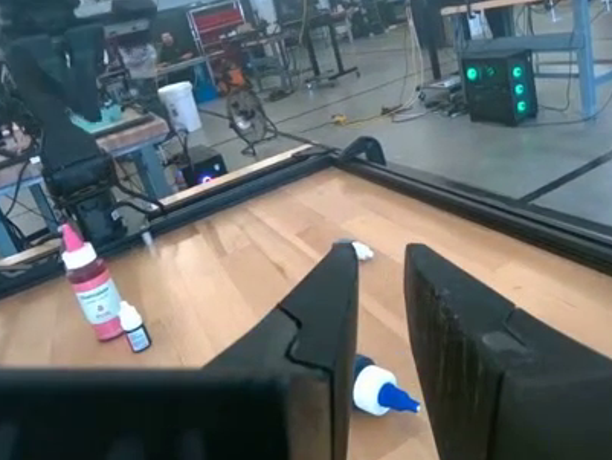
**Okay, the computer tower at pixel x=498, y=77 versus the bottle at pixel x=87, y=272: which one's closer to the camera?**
bottle

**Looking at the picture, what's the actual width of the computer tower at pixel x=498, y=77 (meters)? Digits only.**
0.49

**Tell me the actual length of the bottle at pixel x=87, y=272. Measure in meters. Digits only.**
0.12

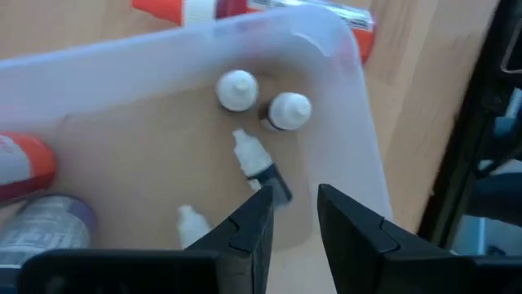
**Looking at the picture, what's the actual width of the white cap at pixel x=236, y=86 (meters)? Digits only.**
0.02

